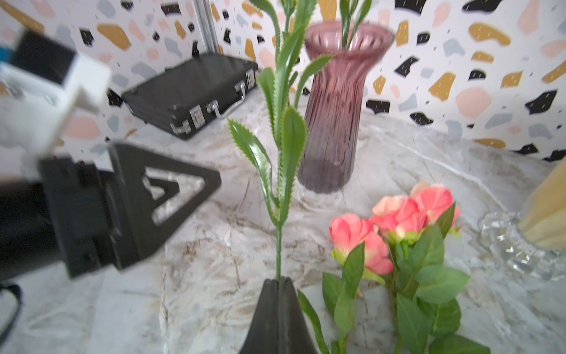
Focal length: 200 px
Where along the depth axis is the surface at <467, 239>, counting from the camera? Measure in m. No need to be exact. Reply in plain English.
About 0.29 meters from the camera.
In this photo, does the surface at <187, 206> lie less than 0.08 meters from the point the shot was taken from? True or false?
false
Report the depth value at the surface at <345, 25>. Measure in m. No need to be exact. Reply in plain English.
Roughly 0.23 meters.
